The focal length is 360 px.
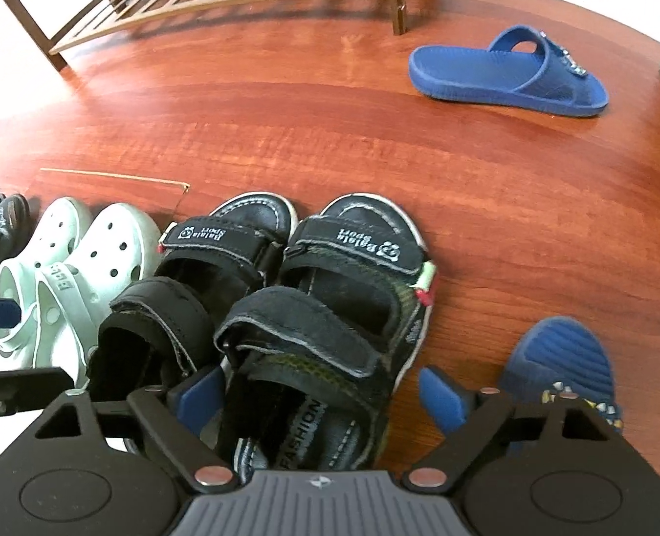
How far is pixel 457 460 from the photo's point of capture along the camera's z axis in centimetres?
5.8

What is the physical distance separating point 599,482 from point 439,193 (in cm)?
22.9

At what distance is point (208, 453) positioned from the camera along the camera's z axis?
60 millimetres

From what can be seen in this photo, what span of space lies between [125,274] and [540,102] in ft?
1.186

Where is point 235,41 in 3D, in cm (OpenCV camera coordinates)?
(-11.6, -28.6, 38.4)

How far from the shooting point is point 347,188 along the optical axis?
26.4 centimetres

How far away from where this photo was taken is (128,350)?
14.8 centimetres

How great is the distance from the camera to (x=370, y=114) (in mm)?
292

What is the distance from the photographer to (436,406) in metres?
0.106

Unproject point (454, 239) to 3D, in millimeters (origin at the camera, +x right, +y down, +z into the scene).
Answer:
(84, -20, 235)

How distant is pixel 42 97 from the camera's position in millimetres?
480

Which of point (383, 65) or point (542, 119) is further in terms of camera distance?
point (383, 65)

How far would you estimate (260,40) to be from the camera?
37.4 centimetres

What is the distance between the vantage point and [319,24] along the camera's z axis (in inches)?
14.60

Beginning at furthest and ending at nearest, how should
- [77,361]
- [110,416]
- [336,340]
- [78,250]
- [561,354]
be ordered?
1. [78,250]
2. [77,361]
3. [561,354]
4. [336,340]
5. [110,416]

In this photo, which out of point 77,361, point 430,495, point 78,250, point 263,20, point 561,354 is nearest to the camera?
point 430,495

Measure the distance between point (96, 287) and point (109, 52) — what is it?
0.528 metres

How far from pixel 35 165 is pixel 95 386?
438 mm

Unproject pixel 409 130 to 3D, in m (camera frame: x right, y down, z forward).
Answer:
(0.065, -0.112, 0.279)

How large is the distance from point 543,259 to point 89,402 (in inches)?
10.09

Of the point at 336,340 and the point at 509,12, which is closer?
the point at 336,340

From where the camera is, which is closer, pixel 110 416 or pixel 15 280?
pixel 110 416

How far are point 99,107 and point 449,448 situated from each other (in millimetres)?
536
